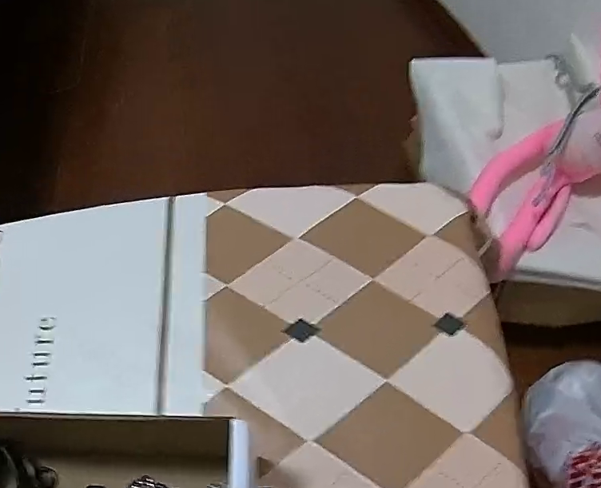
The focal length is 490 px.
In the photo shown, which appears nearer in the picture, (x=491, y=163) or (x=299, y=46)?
(x=491, y=163)

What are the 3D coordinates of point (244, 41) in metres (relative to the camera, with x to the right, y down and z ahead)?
(-0.112, -0.535, 1.211)

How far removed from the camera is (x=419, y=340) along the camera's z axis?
0.260 metres

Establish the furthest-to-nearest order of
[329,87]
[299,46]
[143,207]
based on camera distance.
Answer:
[299,46] → [329,87] → [143,207]

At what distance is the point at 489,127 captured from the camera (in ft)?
2.397

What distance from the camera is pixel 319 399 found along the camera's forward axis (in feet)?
0.789

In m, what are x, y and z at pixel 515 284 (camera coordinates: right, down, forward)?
(0.284, 0.036, 0.608)

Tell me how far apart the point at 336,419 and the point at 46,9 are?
176.4 cm

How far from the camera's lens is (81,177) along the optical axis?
94.5 cm

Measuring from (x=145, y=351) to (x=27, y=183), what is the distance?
0.873m

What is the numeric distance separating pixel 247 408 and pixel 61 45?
1.408 metres

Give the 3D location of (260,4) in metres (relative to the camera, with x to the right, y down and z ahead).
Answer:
(-0.073, -0.712, 1.333)

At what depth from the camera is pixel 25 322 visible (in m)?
0.264

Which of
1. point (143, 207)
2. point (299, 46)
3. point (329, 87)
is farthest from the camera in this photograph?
point (299, 46)

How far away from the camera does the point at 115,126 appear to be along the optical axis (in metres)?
1.032

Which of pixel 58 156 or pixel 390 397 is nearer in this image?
pixel 390 397

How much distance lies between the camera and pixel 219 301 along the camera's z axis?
272 mm

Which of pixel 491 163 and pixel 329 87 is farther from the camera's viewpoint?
pixel 329 87

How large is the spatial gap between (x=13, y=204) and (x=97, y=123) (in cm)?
27.0

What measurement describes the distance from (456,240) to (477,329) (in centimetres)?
5.9

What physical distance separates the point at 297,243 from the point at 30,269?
0.172 meters

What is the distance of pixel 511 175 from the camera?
25.85 inches

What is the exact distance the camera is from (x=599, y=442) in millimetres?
498
